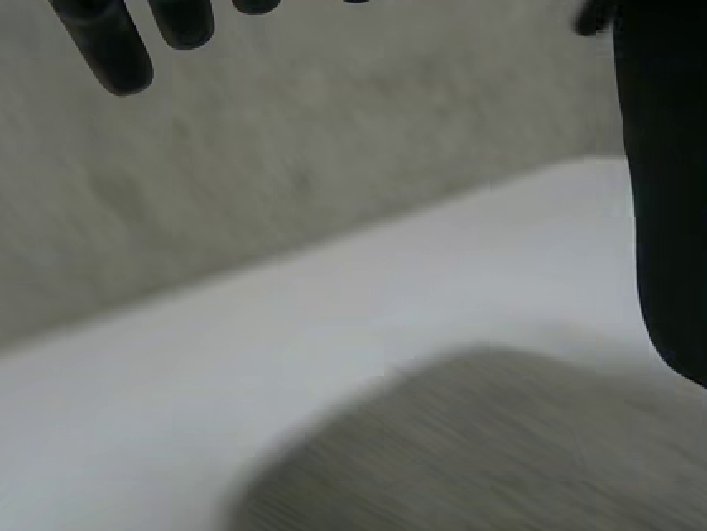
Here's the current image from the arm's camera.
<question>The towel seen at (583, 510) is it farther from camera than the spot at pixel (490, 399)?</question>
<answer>No.</answer>
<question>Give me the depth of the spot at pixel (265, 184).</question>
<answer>67 cm.</answer>
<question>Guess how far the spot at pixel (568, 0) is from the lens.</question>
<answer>85 cm.</answer>
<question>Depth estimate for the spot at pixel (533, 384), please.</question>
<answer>38 cm.</answer>
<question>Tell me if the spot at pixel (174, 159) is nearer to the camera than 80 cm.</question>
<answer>Yes.</answer>
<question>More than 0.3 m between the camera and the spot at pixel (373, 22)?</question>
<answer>Yes.</answer>
